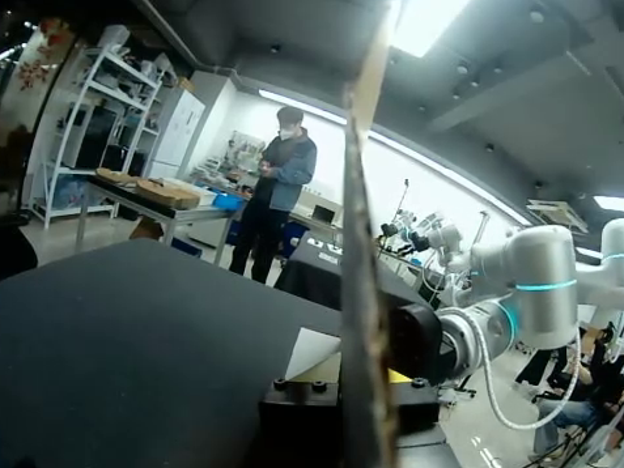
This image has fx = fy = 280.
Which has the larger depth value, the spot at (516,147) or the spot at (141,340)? spot at (516,147)
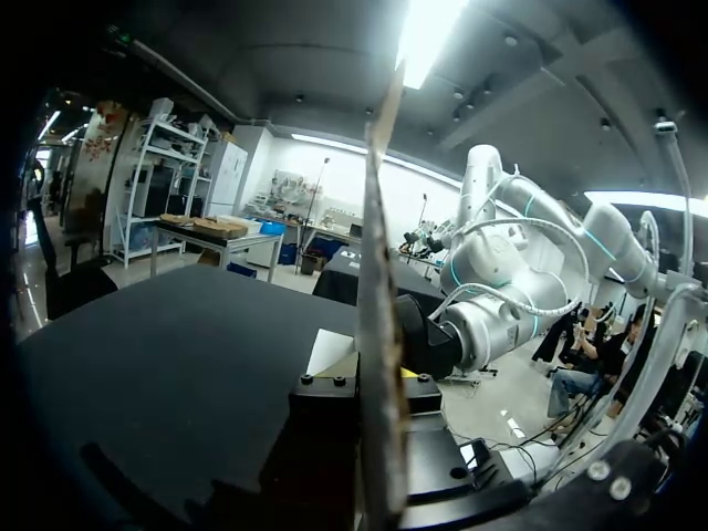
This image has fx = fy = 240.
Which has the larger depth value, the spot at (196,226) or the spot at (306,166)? spot at (306,166)
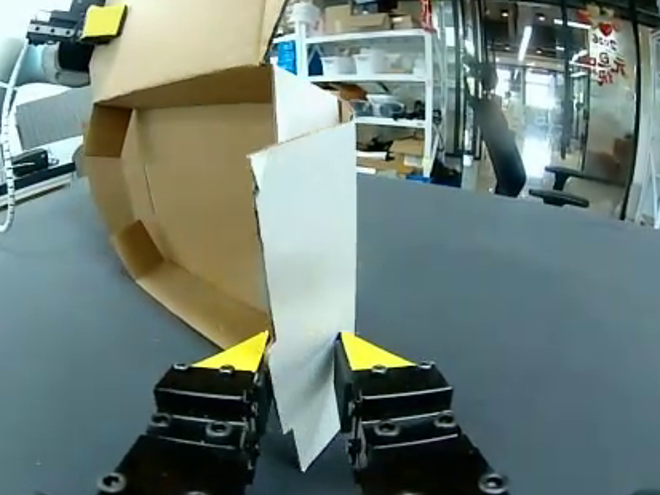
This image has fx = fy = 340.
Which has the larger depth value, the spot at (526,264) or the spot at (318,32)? spot at (318,32)
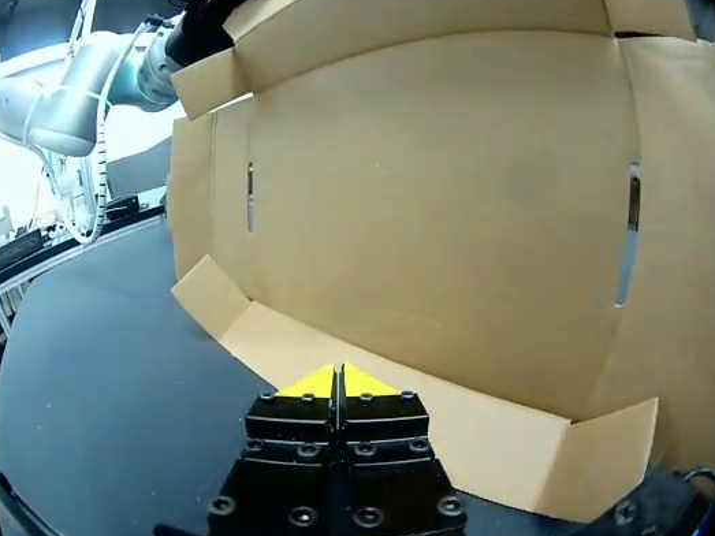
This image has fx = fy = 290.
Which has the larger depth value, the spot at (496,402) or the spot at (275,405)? spot at (496,402)
